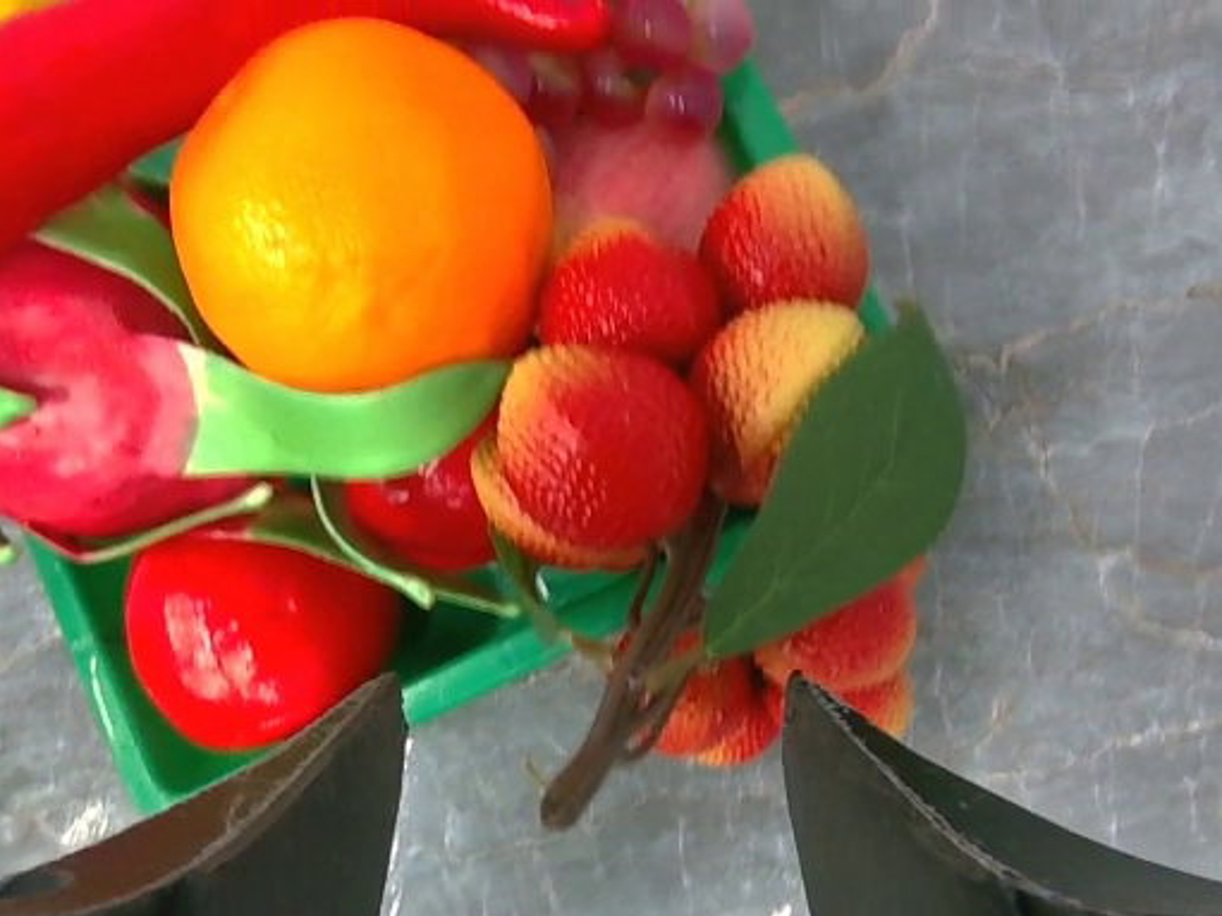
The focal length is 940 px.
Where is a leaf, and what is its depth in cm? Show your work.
Pixel: (874, 467)
Opposite edges: (792, 632), (937, 343)
Apparent size = sqrt((937 - 792)^2 + (632 - 343)^2) = 323 px
Actual size ≈ 6.3 cm
Depth = focal length * actual size / apparent size = 940 * 6.3 / 323 = 18.3 cm
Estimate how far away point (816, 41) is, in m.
0.29
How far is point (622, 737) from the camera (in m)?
0.17
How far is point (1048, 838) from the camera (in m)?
0.09
